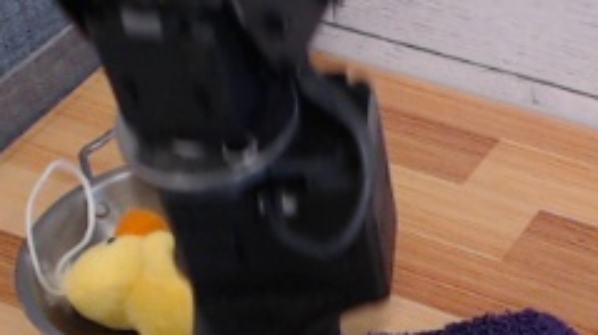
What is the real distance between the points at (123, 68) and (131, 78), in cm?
0.3
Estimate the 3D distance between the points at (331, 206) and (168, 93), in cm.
4.3
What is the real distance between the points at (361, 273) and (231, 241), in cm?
3.0
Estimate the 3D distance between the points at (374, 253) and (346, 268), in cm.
0.8
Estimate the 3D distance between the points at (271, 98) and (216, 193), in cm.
2.4
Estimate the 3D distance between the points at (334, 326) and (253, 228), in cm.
7.7
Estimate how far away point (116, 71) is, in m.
0.310
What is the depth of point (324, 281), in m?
0.350
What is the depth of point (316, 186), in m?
0.326
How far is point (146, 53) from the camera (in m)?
0.303
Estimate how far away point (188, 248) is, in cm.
34.3
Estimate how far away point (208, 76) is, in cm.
30.2
